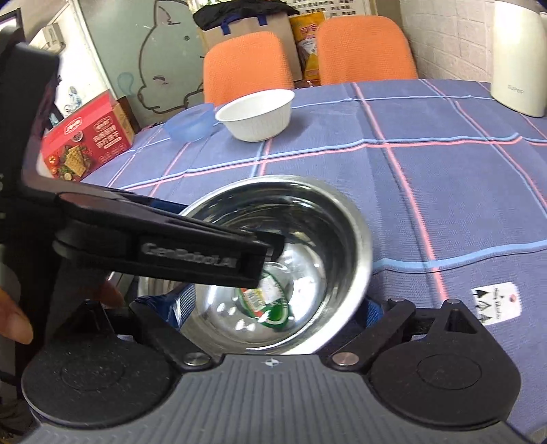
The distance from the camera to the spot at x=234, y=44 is 786 millimetres.
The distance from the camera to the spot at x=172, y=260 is 84 millimetres.
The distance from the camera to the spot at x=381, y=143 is 267 millimetres.
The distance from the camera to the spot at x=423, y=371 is 45 millimetres.
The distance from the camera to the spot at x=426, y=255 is 157 millimetres.
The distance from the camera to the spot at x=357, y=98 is 383 millimetres.
